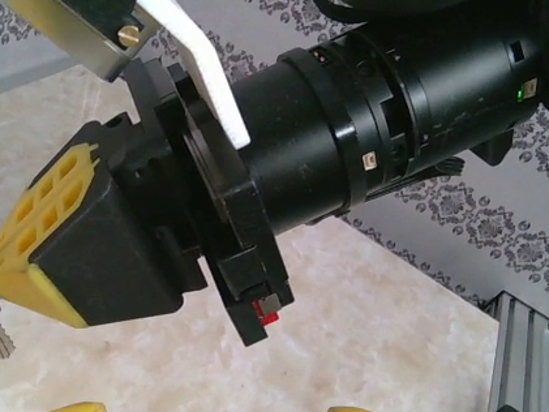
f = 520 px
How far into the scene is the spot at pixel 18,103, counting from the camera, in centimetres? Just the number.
64.2
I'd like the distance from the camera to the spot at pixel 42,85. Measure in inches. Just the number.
27.2
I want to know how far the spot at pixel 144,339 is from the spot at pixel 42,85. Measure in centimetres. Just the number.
42.2
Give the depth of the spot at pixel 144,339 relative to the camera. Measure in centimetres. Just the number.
46.4
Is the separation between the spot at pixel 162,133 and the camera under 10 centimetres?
no
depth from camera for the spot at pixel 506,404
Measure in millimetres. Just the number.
581
